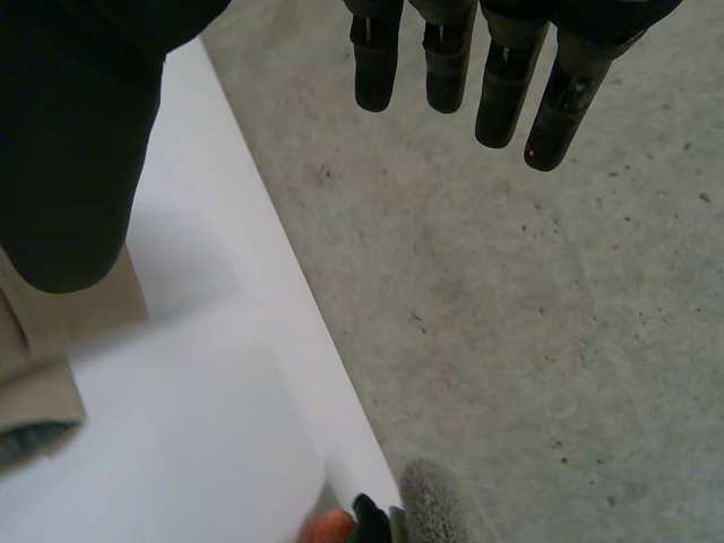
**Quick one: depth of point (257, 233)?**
46.0 centimetres

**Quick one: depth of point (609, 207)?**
48.9 centimetres

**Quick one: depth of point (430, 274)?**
53.2 centimetres

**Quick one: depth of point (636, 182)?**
48.0 centimetres

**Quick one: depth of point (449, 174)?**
51.1 centimetres

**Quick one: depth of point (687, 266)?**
48.5 centimetres

